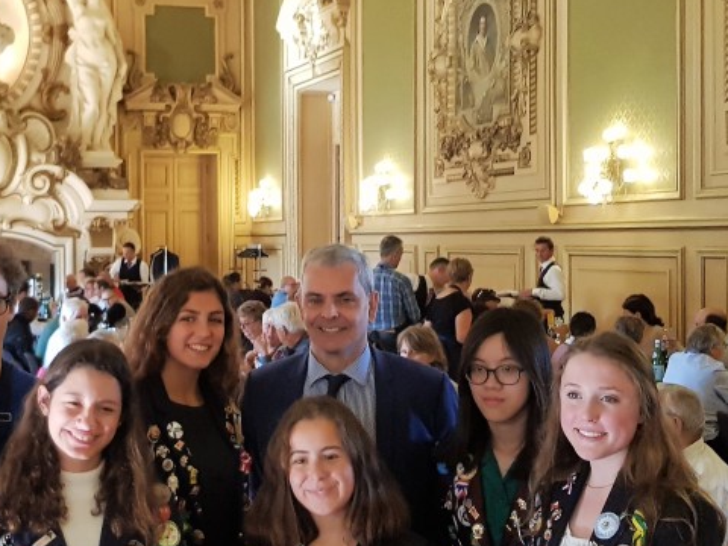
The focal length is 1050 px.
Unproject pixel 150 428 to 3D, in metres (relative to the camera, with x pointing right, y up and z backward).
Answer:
(-0.52, -0.38, -2.52)

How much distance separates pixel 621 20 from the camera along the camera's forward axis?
9.48 meters

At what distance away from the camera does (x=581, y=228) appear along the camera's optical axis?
9.98 meters

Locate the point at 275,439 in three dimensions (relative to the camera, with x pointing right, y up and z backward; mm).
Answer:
(-200, -372, -2348)

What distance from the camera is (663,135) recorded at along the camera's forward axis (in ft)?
29.7

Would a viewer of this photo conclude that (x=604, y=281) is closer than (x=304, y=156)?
Yes

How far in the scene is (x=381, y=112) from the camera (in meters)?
13.2

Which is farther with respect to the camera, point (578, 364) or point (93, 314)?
point (93, 314)

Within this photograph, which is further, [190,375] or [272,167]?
[272,167]

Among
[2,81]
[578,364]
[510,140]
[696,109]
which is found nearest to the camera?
[578,364]

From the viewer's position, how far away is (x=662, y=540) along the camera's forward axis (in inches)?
81.2

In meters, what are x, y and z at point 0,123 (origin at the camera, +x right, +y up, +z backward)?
(-5.35, 2.21, -14.95)

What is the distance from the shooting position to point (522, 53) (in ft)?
34.6

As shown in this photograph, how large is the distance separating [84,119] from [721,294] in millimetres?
10135

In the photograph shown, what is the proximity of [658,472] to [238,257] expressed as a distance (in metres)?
14.3

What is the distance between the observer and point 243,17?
56.9ft

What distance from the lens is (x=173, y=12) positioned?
1694 cm

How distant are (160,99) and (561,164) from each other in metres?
8.49

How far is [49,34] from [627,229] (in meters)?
10.1

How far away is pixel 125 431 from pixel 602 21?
8249mm

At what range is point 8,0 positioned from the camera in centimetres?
1556

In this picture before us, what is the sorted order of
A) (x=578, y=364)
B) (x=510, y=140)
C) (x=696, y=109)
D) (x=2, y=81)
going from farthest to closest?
(x=2, y=81) → (x=510, y=140) → (x=696, y=109) → (x=578, y=364)

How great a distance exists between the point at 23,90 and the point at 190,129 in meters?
2.76
